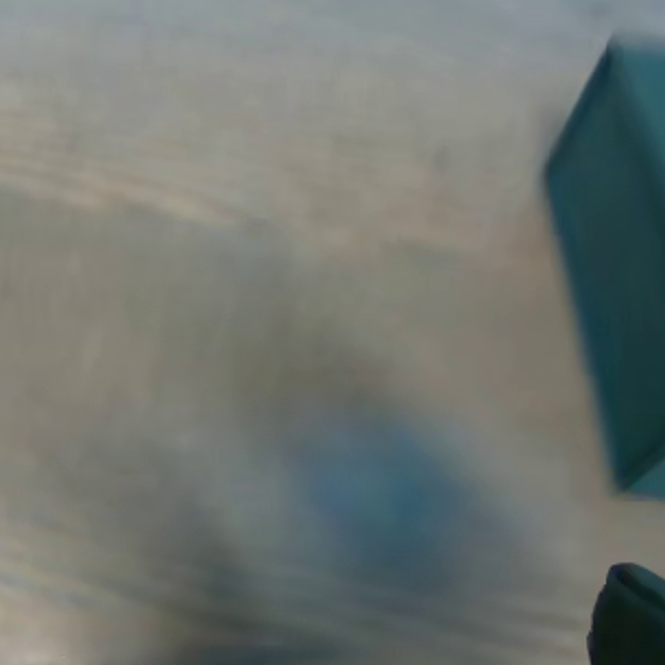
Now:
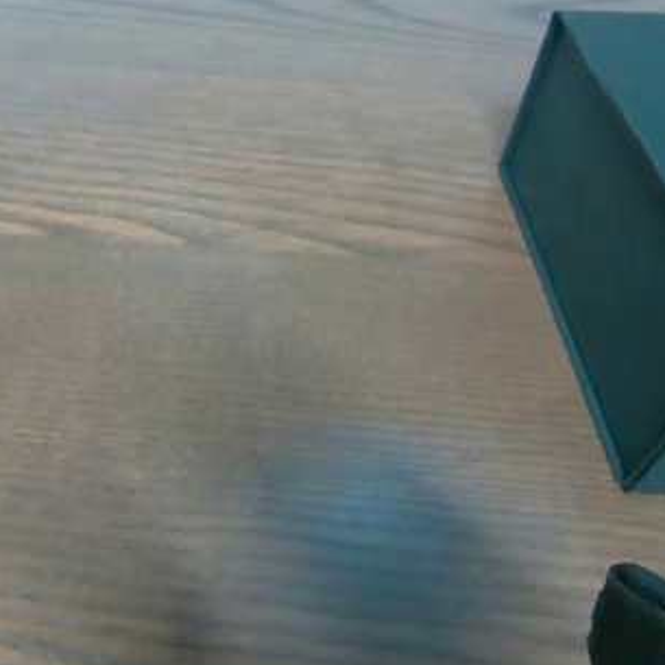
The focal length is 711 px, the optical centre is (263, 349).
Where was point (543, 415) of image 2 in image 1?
[555, 417]
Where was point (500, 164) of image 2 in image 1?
[543, 172]
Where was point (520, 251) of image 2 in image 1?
[553, 259]
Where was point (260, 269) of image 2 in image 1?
[310, 257]
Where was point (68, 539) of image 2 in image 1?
[129, 492]
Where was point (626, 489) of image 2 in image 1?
[623, 488]
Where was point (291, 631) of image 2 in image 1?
[314, 587]
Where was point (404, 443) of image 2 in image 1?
[427, 432]
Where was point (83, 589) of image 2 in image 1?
[141, 536]
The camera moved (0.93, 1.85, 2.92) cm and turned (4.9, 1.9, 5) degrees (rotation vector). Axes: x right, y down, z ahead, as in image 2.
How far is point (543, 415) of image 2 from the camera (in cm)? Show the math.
Match in image 1: (555, 417)
Lens distortion: small
Corrected for the turn = (555, 417) rotated by (-4.9, -1.9, -5) degrees = (538, 453)
Disparity in y = 453 - 415 = 38 px
Pixels from centre = 453 - 349 = 104 px
Depth = (focal length · move down - pixels from centre · move ahead) / disparity = (711 · 1.85 - 104 · 2.92) / 38 = (1315.35 - 303.68) / 38 = 1011.67 / 38 = 26.6 cm
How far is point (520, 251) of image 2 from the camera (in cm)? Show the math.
Match in image 1: (553, 259)
Lens distortion: small
Corrected for the turn = (553, 259) rotated by (-4.9, -1.9, -5) degrees = (517, 298)
Disparity in y = 298 - 251 = 47 px
Pixels from centre = 298 - 349 = -51 px
Depth = (focal length · move down - pixels from centre · move ahead) / disparity = (711 · 1.85 - (-51) · 2.92) / 47 = (1315.35 - (-148.92)) / 47 = 1464.27 / 47 = 31.2 cm
